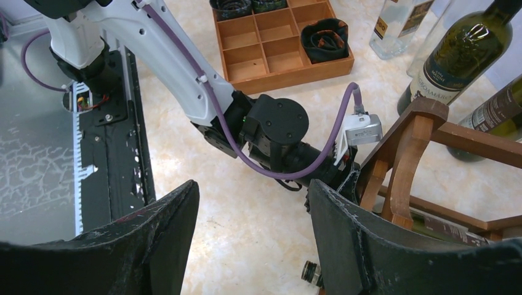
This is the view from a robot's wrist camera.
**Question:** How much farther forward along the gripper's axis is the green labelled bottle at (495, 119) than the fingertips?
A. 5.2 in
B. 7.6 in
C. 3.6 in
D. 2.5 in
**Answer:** B

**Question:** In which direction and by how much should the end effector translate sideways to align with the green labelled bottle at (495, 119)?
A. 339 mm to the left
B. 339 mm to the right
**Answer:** B

